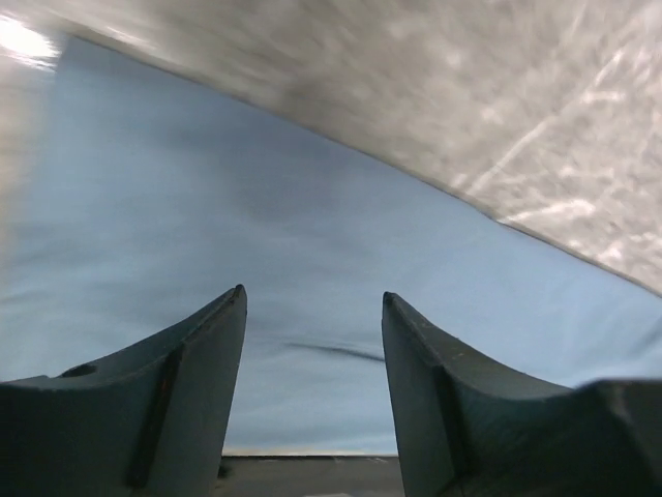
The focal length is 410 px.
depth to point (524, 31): 7.2 in.
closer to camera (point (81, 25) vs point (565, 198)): Point (81, 25).
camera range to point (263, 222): 8.2 in.
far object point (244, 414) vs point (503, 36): Point (244, 414).
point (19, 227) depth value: 7.0 in.
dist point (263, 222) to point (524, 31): 6.0 in.
